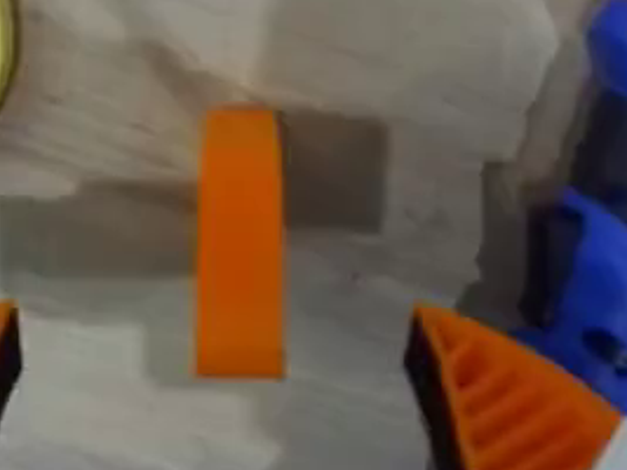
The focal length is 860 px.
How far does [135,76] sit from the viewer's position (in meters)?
0.25

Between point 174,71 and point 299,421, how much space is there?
126mm

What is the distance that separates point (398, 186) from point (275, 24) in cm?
6.2

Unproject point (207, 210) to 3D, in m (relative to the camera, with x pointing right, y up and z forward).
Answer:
(-0.025, 0.006, 0.201)

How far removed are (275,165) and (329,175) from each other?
5.5 centimetres

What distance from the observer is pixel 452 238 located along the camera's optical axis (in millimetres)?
278

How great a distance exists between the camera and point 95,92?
0.25 meters

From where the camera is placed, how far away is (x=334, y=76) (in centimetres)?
25.7

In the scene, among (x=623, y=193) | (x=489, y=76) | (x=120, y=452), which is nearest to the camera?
(x=623, y=193)

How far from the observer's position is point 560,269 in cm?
25.1

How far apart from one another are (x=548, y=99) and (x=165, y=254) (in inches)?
4.85

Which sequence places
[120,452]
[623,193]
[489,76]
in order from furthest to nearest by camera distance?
[120,452] > [489,76] > [623,193]

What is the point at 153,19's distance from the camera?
246mm

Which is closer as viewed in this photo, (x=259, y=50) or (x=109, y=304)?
(x=259, y=50)

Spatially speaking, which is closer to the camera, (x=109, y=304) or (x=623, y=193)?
(x=623, y=193)

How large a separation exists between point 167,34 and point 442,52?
7.9 cm

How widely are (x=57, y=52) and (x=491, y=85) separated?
12.7cm

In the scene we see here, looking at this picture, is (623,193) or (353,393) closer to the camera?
(623,193)

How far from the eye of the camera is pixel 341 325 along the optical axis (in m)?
0.28

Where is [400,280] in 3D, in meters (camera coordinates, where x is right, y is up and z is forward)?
(0.027, -0.015, 0.281)

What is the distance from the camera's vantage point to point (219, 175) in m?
0.21

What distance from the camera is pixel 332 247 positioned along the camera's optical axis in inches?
10.84

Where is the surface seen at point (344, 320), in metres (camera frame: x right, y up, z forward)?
(0.009, -0.028, 0.284)
